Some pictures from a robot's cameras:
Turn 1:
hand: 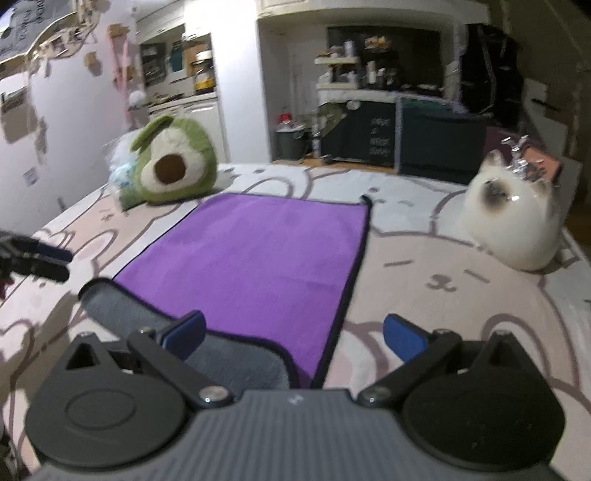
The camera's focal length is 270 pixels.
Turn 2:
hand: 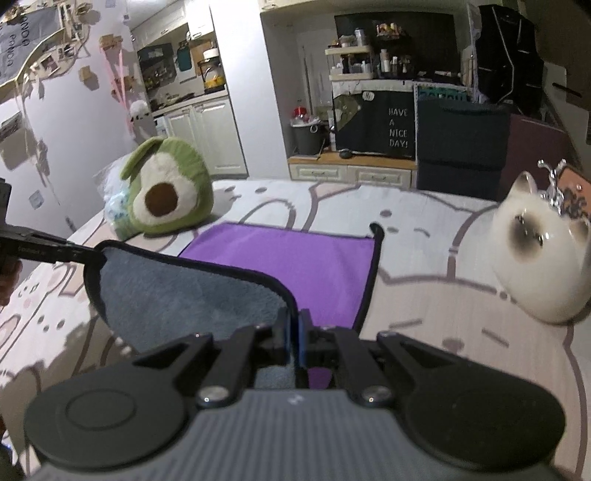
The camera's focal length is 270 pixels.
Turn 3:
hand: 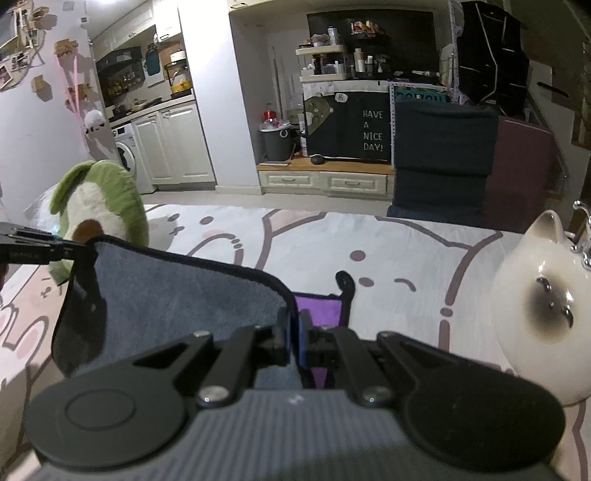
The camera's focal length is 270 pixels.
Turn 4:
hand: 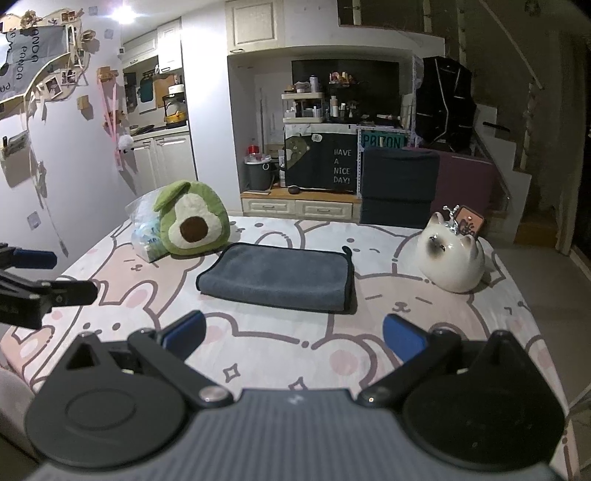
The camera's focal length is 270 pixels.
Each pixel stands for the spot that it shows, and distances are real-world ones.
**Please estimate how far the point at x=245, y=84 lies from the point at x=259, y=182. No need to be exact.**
~940mm

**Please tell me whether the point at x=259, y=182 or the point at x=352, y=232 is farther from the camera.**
the point at x=259, y=182

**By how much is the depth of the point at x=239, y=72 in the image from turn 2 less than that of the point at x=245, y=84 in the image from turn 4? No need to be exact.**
306mm

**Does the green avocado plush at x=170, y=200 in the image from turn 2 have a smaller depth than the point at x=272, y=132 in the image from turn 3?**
yes

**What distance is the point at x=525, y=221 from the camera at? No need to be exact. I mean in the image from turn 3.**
~1340mm

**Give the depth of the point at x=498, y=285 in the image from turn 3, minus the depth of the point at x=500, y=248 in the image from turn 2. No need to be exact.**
-44mm

